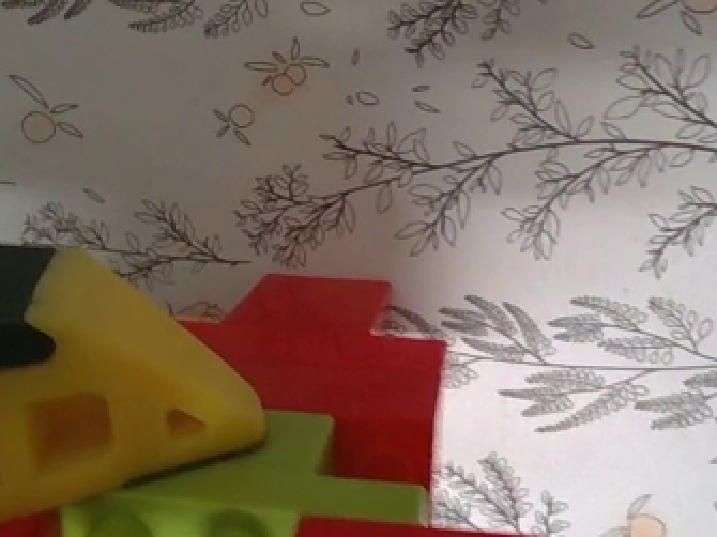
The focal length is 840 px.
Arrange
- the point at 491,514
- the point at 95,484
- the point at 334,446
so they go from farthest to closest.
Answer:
the point at 491,514 → the point at 334,446 → the point at 95,484

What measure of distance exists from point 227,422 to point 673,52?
5.15 inches

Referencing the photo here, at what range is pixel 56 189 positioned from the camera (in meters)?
0.215

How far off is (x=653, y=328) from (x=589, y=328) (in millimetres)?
15

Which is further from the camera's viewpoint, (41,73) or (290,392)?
(41,73)

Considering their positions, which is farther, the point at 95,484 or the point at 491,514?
the point at 491,514

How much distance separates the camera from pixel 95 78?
0.676 ft

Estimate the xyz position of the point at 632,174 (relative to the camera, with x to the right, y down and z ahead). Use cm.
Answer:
(6.4, -2.2, 19.2)

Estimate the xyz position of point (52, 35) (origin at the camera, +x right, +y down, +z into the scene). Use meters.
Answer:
(-0.074, -0.056, 0.205)

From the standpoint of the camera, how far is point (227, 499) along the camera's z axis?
4.28 inches

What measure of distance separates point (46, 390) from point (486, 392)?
0.423 ft

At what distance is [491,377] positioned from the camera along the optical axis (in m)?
0.209

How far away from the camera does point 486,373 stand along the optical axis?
20.9 centimetres

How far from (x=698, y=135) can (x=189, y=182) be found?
12.2cm

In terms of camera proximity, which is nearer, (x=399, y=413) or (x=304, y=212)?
(x=399, y=413)

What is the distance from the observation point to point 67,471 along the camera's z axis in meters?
0.107

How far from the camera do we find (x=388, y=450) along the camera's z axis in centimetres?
13.3

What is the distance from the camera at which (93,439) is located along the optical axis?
11.1cm

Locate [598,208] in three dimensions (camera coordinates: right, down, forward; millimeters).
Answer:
(56, -14, 195)

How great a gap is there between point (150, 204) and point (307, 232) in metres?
0.040

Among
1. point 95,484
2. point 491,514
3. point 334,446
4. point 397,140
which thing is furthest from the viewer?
point 491,514

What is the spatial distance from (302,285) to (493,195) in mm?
50

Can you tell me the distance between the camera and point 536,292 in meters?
0.202
